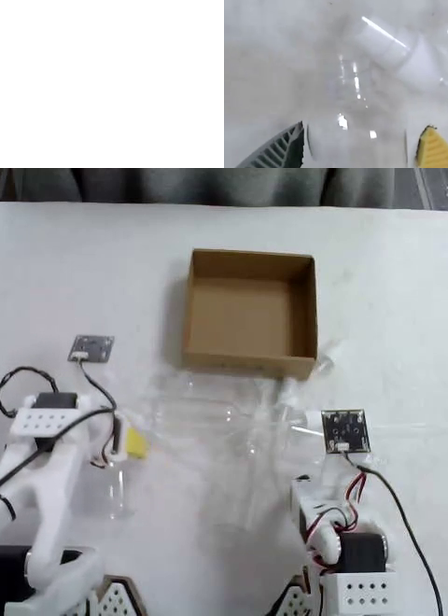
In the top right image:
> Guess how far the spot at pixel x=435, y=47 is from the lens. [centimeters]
Somewhere near 12.9 cm.
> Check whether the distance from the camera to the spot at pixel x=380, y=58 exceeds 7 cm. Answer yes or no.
Yes.
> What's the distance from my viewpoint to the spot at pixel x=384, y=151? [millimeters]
About 137 mm from the camera.
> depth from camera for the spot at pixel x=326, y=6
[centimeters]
Estimated at 12.2 cm.
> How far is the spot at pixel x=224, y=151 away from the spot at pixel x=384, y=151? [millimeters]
About 85 mm, straight-line.
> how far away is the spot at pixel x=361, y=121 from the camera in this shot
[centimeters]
13.3 cm from the camera.
